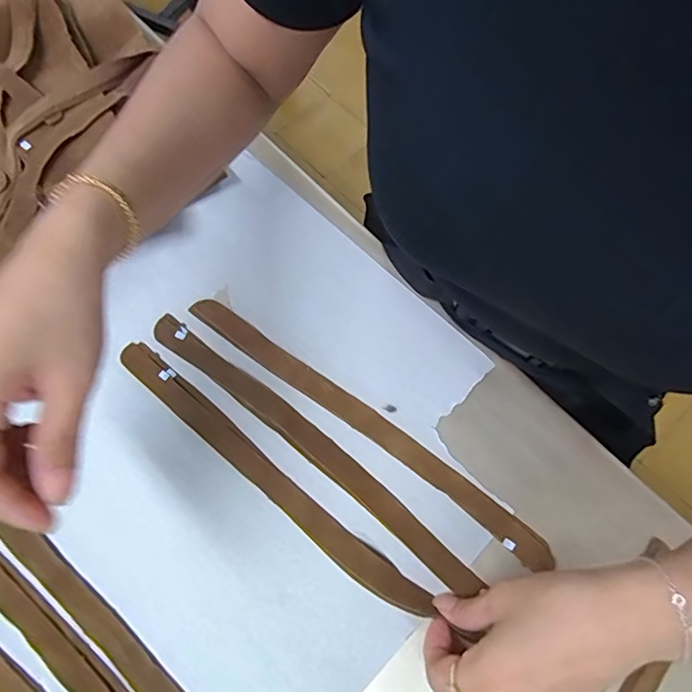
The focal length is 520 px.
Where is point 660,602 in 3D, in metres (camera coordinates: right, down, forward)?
(0.155, 0.126, 0.257)

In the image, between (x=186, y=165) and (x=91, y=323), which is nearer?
(x=91, y=323)

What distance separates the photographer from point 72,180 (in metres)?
0.264

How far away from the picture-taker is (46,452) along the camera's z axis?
9.25 inches

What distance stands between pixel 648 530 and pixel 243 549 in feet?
0.925

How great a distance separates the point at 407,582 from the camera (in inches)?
13.90

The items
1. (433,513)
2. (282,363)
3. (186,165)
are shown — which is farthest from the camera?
(282,363)

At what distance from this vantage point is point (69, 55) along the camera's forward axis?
1.523 feet

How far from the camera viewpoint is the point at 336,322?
421 millimetres

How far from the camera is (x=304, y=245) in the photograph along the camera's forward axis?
0.440m

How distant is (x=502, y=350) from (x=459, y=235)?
153 millimetres

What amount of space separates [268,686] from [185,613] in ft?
0.232

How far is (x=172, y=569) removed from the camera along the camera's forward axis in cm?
35.2

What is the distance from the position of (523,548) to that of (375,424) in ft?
0.429

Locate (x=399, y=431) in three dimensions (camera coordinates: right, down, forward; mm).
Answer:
(40, 63, 387)

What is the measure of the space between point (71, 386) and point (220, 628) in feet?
0.661

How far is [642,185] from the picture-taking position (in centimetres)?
25.7

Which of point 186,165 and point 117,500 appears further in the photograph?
point 117,500

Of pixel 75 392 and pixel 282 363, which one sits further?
pixel 282 363

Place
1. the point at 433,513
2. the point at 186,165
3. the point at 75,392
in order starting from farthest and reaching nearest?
1. the point at 433,513
2. the point at 186,165
3. the point at 75,392

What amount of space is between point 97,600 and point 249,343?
202 mm

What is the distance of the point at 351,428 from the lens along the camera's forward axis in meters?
0.388

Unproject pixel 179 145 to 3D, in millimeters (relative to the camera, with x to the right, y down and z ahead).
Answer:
(-99, -119, 310)
